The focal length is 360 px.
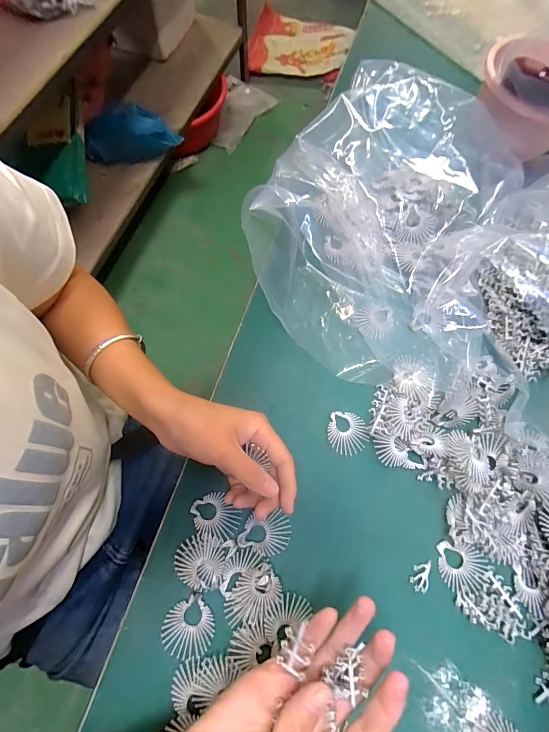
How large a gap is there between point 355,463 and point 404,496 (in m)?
0.054

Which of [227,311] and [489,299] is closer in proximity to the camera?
[489,299]

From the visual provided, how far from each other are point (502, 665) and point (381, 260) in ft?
1.289

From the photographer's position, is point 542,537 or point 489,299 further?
point 489,299

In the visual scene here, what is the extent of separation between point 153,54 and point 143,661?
1628 millimetres

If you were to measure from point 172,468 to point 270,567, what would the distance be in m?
0.187

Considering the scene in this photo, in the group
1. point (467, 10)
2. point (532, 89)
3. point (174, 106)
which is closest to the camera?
point (532, 89)

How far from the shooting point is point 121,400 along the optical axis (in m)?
0.312

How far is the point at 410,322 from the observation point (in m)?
0.400

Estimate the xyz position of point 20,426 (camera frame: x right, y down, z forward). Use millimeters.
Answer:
(-154, 37, 217)

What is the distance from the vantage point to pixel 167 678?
277mm

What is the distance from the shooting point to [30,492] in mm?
230

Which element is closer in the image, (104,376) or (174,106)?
(104,376)

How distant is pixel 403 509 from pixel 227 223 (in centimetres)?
115.7

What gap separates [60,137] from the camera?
941 mm

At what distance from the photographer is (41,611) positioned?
349 mm

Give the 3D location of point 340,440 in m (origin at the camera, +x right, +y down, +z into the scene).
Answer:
(0.064, 0.073, 0.352)

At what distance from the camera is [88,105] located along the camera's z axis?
3.963 feet

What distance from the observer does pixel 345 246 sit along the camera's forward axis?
41.9 centimetres

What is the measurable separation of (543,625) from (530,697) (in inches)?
2.14

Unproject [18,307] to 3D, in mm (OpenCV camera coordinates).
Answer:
(-166, -38, 233)

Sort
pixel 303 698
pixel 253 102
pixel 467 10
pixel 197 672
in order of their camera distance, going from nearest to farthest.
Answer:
pixel 303 698 < pixel 197 672 < pixel 467 10 < pixel 253 102

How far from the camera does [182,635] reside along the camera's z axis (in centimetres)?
28.8
